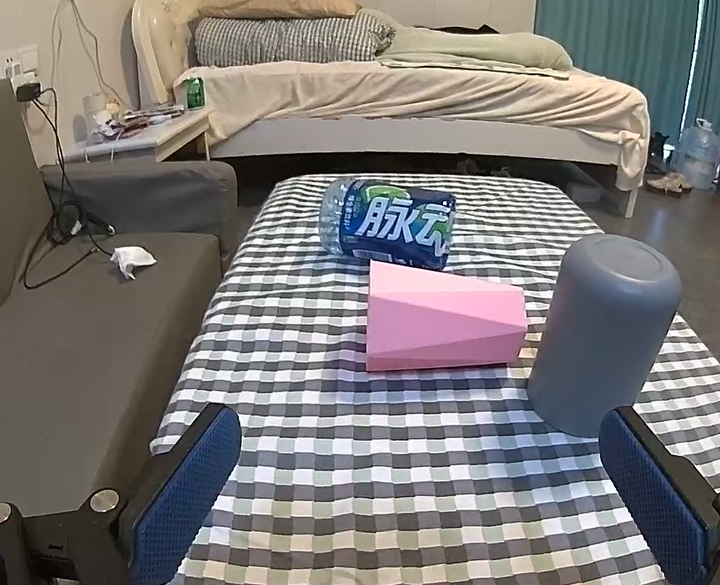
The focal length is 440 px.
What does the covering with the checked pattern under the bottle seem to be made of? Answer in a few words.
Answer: Woven fabric
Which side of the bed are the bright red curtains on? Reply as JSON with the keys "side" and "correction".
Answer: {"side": "right", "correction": "The curtains are teal, not bright red."}
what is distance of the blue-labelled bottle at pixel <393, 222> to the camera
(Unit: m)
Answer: 0.350
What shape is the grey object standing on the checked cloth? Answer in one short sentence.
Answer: It is roughly cylindrical, with rounded edges at the top.
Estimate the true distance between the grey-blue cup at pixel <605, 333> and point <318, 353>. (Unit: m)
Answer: 0.180
